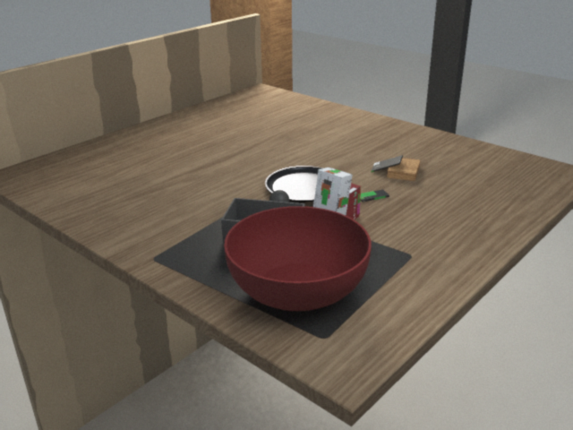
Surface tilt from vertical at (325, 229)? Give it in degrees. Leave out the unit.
18
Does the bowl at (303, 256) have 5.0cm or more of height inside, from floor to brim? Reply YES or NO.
YES
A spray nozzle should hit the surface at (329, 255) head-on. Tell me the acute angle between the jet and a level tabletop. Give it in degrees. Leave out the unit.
47
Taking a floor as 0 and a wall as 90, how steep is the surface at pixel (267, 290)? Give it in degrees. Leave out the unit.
82
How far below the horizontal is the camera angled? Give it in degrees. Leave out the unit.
29
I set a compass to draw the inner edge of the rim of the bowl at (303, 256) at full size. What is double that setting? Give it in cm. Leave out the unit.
22.8
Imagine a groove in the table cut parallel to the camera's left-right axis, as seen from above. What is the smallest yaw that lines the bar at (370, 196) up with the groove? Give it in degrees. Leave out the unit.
20
